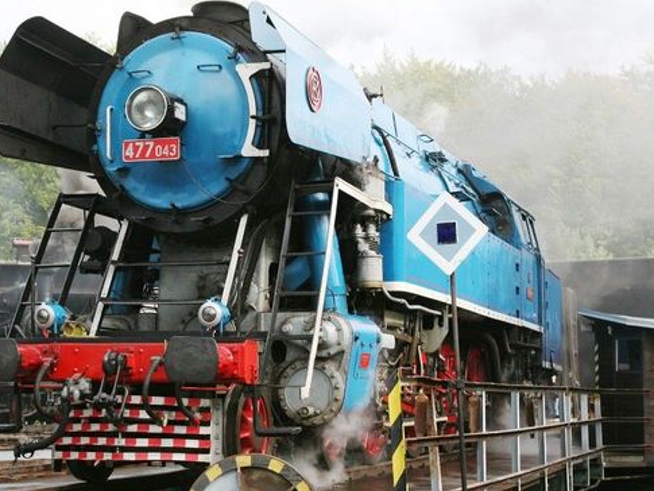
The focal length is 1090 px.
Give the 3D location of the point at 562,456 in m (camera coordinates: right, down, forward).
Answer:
(2.33, 2.09, 10.78)

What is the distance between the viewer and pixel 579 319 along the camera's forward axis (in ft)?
85.3

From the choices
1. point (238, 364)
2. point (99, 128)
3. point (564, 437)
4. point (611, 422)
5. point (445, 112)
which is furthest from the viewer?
point (445, 112)

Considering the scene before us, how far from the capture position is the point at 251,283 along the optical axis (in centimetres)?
795

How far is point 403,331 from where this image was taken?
383 inches

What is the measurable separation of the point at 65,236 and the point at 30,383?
14.3m

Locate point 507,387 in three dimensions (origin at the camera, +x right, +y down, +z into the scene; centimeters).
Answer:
(136, 107, 823)

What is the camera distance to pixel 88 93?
904 centimetres

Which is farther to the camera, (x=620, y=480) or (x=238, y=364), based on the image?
(x=620, y=480)

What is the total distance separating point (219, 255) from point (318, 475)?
1.80 meters

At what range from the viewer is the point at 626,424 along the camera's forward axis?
14369 mm

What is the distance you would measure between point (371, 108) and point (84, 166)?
2.67 meters

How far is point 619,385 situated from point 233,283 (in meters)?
8.44

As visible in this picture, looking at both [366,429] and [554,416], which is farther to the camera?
[554,416]

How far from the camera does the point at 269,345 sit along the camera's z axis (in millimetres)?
7195

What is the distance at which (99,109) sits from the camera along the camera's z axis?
27.3 feet

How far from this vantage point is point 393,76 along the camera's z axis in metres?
66.2

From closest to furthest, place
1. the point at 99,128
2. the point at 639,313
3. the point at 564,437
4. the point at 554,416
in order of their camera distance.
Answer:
1. the point at 99,128
2. the point at 564,437
3. the point at 554,416
4. the point at 639,313

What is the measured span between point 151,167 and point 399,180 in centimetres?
218

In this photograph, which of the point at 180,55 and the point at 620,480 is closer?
the point at 180,55

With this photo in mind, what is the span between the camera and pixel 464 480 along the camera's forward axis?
22.2 ft

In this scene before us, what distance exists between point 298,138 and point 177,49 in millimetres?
1437

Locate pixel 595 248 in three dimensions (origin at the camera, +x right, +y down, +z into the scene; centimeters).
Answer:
(1152, 15, 4694)
